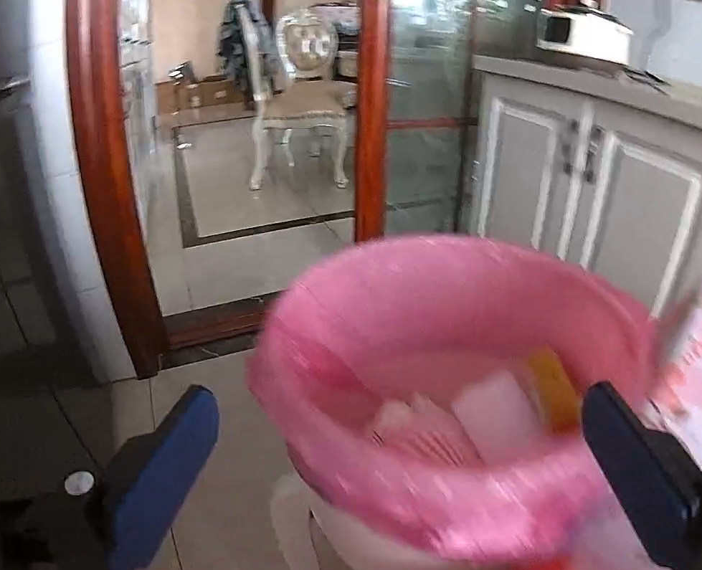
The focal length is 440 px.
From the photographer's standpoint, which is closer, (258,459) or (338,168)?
(258,459)

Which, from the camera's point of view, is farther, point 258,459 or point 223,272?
point 223,272

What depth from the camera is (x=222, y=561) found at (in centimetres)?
71.5

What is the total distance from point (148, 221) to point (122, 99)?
128.4cm

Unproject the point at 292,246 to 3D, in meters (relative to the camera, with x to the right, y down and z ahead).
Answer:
(-0.249, -0.161, 1.853)

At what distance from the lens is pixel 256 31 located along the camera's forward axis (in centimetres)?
202.9

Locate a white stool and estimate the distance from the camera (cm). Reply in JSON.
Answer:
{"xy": [302, 540], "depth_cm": 48.5}

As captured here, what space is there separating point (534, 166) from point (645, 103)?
373 mm

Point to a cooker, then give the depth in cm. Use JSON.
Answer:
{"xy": [586, 34], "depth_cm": 91.8}

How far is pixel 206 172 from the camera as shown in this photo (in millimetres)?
2772

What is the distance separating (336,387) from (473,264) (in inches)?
5.85

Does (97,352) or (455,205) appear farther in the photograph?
(455,205)

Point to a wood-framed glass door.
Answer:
(381, 81)

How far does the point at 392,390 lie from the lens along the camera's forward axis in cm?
36.2

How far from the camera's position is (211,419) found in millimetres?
111

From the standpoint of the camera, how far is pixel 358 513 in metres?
0.206

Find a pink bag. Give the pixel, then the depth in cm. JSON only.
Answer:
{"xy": [446, 339], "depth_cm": 38.0}

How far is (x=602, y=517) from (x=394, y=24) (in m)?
1.235

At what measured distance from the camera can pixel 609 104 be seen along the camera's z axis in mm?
736

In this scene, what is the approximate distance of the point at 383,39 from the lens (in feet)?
3.419

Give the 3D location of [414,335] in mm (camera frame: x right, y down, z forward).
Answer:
(55, 44, 378)
